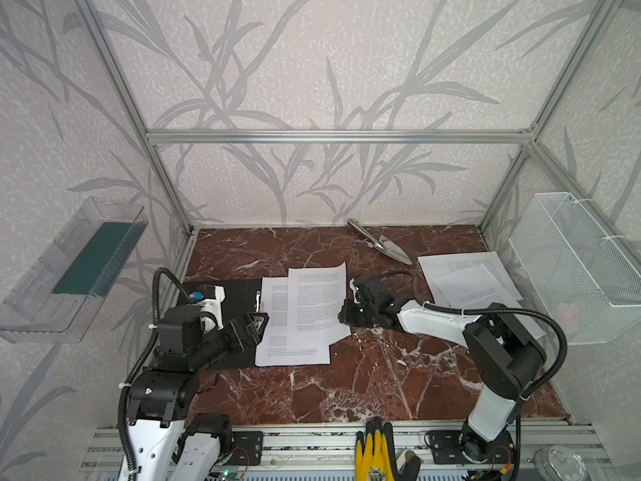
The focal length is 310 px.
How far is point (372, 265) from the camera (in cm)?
112.3
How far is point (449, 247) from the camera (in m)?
1.19
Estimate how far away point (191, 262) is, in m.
1.13
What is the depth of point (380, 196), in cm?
117.9
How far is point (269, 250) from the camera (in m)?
1.17
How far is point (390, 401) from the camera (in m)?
0.83
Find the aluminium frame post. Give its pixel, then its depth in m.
(179, 209), 1.174 m
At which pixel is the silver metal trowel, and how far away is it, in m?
(381, 243), 1.177 m
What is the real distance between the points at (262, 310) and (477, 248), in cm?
82.4
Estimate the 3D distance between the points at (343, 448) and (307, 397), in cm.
14.9
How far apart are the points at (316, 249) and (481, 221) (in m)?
0.68
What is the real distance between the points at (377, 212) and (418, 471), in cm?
84.6
